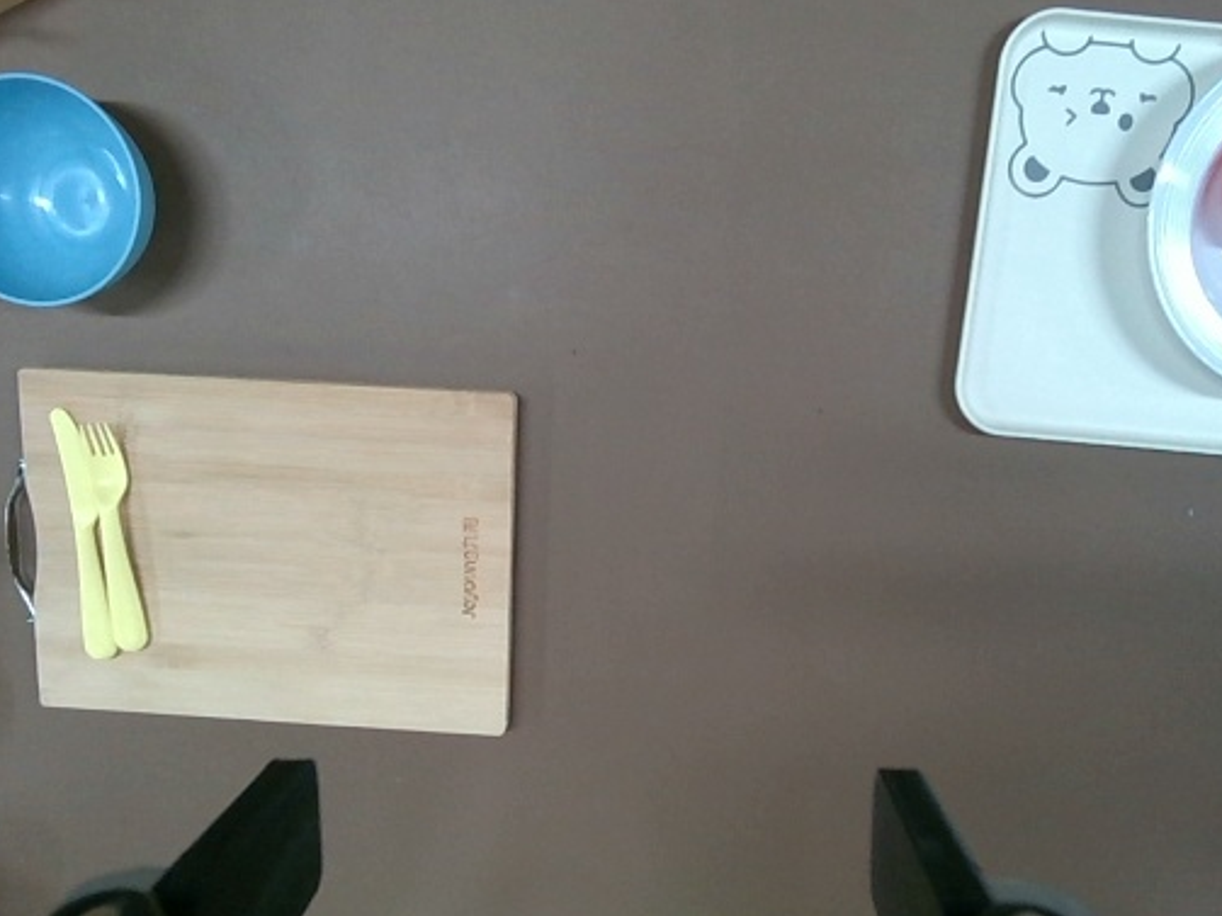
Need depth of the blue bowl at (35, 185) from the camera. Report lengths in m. 0.590
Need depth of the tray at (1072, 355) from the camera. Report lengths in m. 0.616
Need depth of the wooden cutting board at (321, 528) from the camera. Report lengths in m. 0.631
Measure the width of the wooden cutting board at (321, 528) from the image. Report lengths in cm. 32.7
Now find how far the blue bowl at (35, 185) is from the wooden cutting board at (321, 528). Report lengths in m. 0.279
